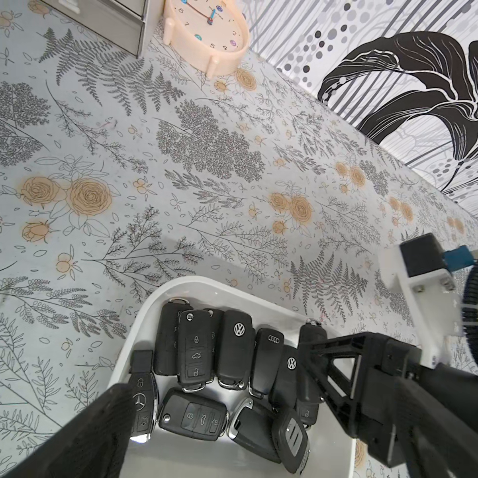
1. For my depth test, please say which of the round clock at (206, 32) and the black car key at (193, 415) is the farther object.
Measured from the camera, the farther of the round clock at (206, 32) and the black car key at (193, 415) is the round clock.
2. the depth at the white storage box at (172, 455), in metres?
The range from the camera to the white storage box at (172, 455) is 0.256 metres.
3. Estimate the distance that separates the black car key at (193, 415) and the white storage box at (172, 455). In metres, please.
The Euclidean distance from the black car key at (193, 415) to the white storage box at (172, 455) measures 0.041 metres.
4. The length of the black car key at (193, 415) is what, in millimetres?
The maximum extent of the black car key at (193, 415) is roughly 68 millimetres.
